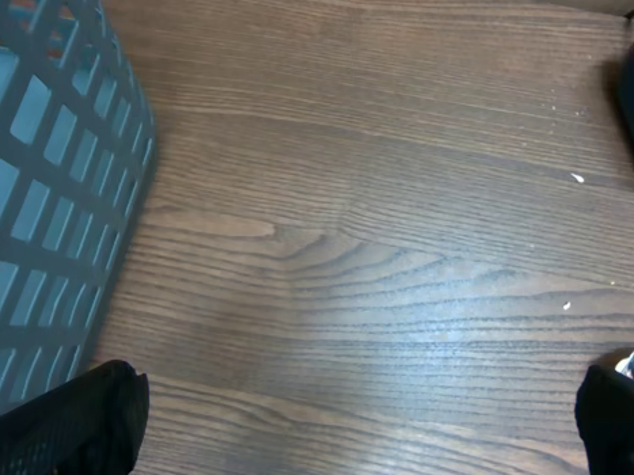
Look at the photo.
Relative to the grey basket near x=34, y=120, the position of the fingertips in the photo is lower.
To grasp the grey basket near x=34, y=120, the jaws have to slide left.
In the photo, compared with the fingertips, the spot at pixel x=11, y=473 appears lower.
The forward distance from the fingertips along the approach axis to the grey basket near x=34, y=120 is 4.3 in.
